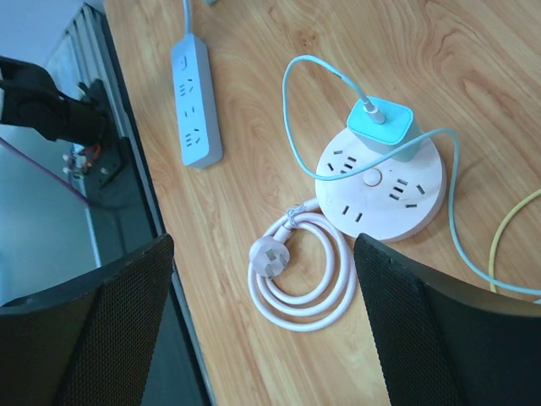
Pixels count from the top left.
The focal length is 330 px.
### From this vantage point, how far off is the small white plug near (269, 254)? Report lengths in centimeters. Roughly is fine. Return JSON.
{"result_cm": 30}

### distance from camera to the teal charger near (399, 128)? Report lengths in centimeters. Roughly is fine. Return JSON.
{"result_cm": 21}

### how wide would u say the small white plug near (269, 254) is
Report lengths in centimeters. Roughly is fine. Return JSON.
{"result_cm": 4}

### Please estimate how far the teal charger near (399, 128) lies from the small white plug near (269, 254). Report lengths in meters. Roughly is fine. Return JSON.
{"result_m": 0.16}

